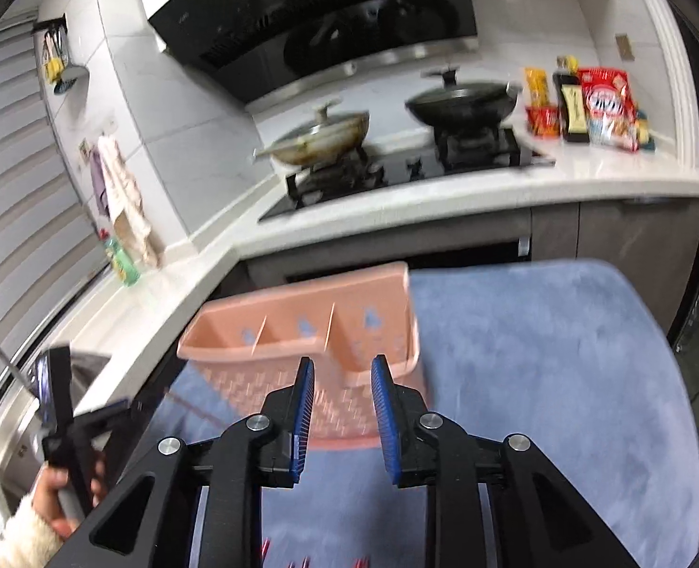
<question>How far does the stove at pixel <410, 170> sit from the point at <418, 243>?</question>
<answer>About 7.5 inches</answer>
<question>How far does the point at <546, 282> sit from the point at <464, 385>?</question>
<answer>About 7.8 inches</answer>
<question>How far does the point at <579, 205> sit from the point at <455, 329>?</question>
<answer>About 16.9 inches</answer>
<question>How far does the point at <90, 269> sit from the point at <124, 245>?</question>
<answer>About 7.0 inches</answer>
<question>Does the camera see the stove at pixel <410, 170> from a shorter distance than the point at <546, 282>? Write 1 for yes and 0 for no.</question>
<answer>0</answer>
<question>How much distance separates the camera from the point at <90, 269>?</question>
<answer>About 29.3 inches</answer>
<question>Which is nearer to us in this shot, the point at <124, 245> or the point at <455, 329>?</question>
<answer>The point at <455, 329></answer>
